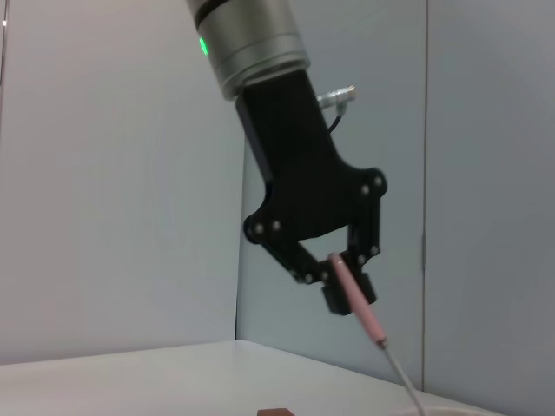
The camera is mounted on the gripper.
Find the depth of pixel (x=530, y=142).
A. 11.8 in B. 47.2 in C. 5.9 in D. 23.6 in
D. 23.6 in
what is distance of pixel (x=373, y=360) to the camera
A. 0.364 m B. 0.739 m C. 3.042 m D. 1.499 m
B. 0.739 m
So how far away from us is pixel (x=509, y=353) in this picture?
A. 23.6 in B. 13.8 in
A. 23.6 in
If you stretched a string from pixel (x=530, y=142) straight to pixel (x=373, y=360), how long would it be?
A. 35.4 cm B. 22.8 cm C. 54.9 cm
A. 35.4 cm
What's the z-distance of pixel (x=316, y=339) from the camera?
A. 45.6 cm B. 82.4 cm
B. 82.4 cm
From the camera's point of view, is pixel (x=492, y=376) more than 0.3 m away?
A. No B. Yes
B. Yes
